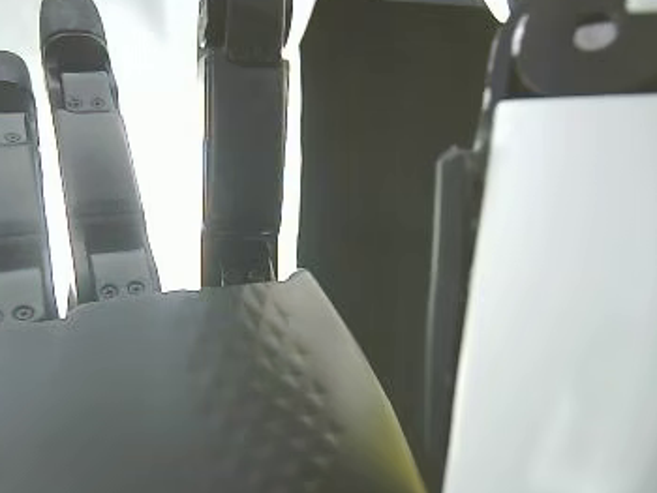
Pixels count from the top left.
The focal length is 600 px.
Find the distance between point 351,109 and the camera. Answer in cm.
Estimated at 59.9 centimetres.

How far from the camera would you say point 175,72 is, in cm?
About 41.4 centimetres from the camera.

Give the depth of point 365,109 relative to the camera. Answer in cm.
About 61.1 centimetres from the camera.

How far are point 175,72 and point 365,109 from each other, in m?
About 0.243 metres, straight-line.

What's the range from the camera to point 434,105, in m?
0.637 metres, roughly.

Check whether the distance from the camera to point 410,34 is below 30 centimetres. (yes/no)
No.

